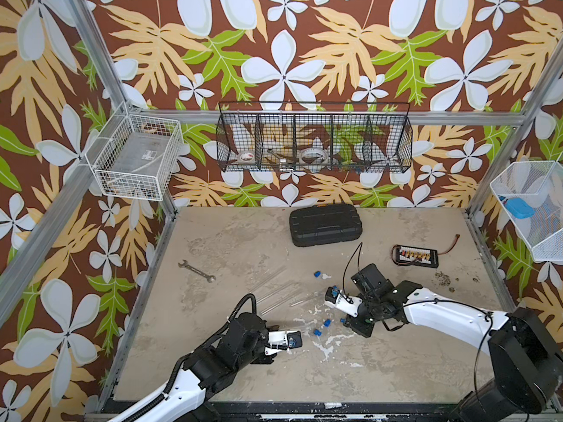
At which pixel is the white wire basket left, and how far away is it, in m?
(135, 154), 0.870 m
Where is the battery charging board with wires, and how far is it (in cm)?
(402, 254), 107.9 cm
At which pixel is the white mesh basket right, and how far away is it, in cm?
(562, 216), 82.6 cm
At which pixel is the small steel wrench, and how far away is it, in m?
(184, 263), 1.076 m
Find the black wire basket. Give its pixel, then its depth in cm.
(275, 137), 101.8 cm
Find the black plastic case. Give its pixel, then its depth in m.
(320, 224), 1.102 m
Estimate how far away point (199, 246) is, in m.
1.121
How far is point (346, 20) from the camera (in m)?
0.767
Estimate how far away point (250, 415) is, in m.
0.785
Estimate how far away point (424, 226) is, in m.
1.182
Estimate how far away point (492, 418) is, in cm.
57.4
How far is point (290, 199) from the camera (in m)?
1.247
